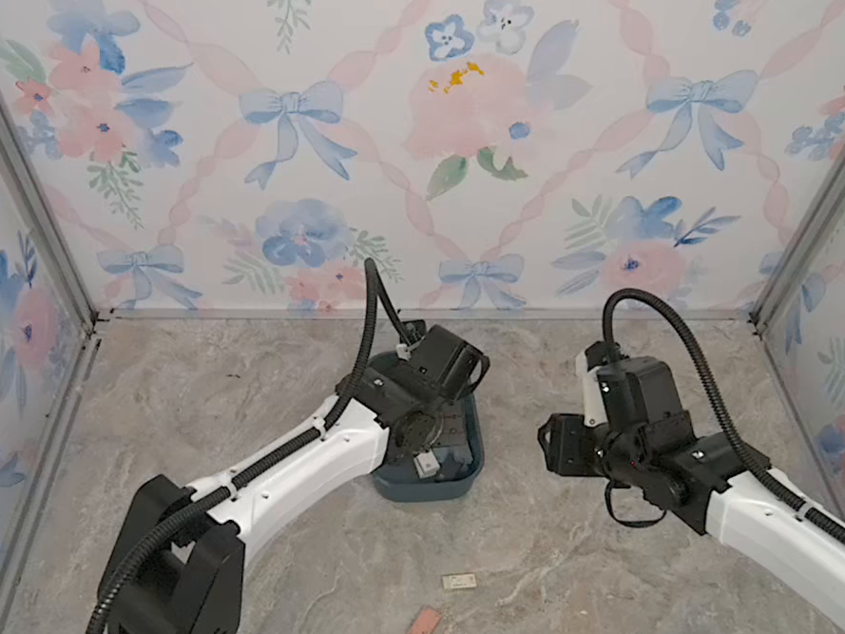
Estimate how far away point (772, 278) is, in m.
1.199
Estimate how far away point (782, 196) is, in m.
1.081
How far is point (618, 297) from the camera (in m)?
0.669
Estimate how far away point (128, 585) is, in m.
0.507
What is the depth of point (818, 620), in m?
0.897
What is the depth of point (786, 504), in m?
0.545
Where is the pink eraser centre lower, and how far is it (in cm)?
(426, 618), 88.9 cm
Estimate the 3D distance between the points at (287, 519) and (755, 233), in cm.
96.1
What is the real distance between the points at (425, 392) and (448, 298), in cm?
58.9
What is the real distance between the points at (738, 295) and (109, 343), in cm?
108.6
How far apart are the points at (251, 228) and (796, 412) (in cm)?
93.0
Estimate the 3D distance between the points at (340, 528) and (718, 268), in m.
0.767
